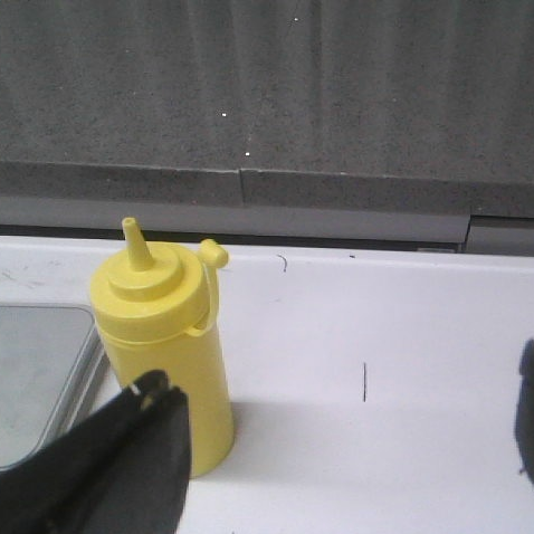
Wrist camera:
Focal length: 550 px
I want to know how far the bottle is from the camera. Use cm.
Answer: 28.5
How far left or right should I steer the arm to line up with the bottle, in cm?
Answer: left: 9.3
